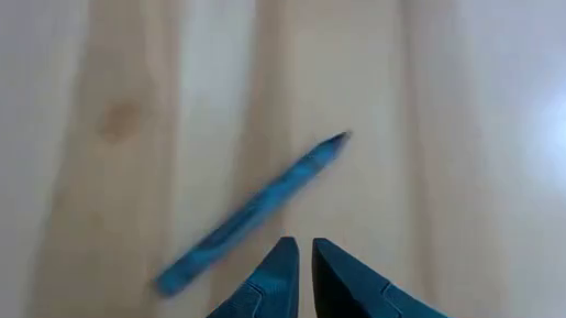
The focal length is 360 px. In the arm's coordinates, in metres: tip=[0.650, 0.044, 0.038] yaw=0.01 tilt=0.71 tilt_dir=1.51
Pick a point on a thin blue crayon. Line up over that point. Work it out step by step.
Thin blue crayon: at (253, 212)
Where the gripper would land: (312, 259)
Offset right in the image ~ -0.019 m
Offset up in the image ~ 0.014 m
Image right, in the arm's axes = (cos(yaw), sin(yaw)) = (cos(0.01), sin(0.01)) = (1.000, 0.010)
Image up, in the arm's axes = (-sin(yaw), cos(yaw)) = (-0.010, 1.000)
Move = offset right * image right + offset up * image up = -0.019 * (1.000, 0.010) + 0.014 * (-0.010, 1.000) = (-0.019, 0.014) m
New position = tip + move = (0.650, 0.044) + (-0.019, 0.014) = (0.631, 0.058) m
Length of the move = sqrt((-0.019)**2 + 0.014**2) = 0.024 m
Lined up before moving (within 0.02 m)? 0.024 >= 0.02, so no
